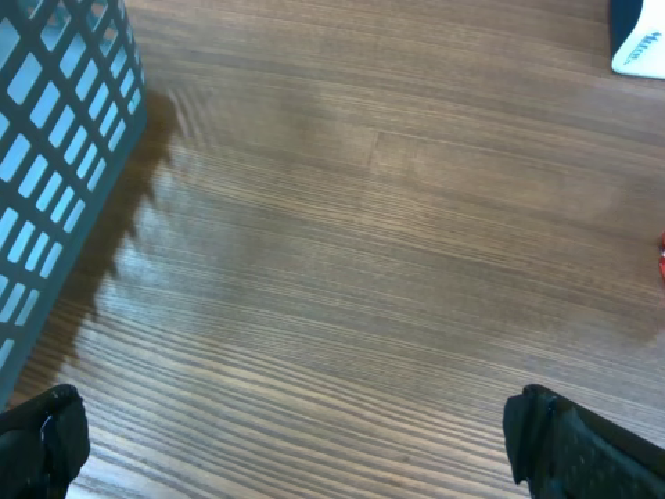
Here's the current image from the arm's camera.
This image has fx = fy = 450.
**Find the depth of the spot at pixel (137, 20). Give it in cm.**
From the lens, the spot at pixel (137, 20) is about 44.4 centimeters away.

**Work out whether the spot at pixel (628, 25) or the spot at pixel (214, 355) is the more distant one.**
Seen from the camera, of the spot at pixel (628, 25) and the spot at pixel (214, 355) the further one is the spot at pixel (628, 25).

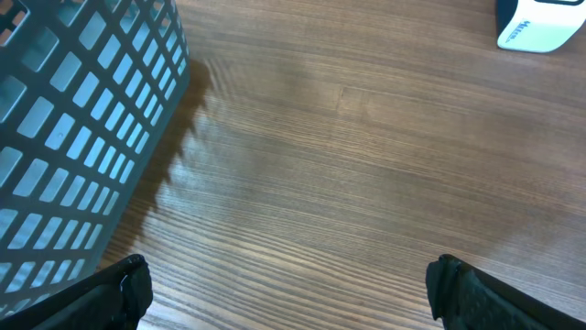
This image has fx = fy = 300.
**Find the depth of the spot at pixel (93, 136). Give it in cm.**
From the lens, the spot at pixel (93, 136) is about 24.7 centimeters away.

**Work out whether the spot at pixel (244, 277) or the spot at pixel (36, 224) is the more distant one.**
Seen from the camera, of the spot at pixel (244, 277) and the spot at pixel (36, 224) the further one is the spot at pixel (244, 277).

